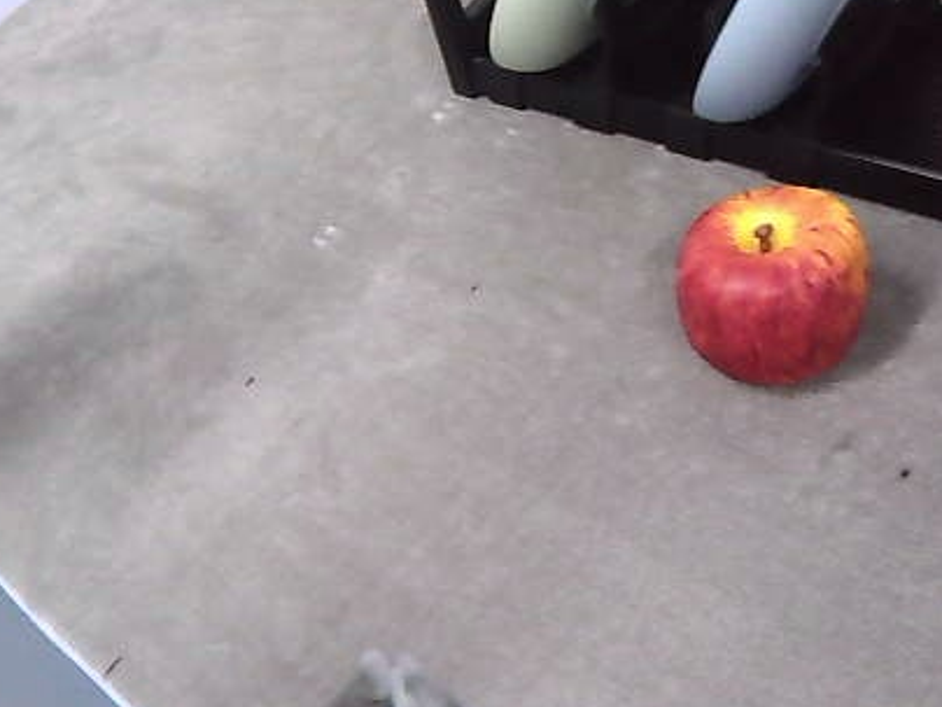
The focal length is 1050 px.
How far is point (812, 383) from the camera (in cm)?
42.7
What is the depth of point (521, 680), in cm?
39.5
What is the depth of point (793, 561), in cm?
38.8
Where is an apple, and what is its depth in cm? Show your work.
Location: (775, 260)
Edges: (772, 187), (772, 383)
Apparent size = 383 − 187 = 196 px
Real size ≈ 7.5 cm
Distance from the camera = focal length × real size / apparent size = 1050 × 7.5 / 196 = 40.2 cm
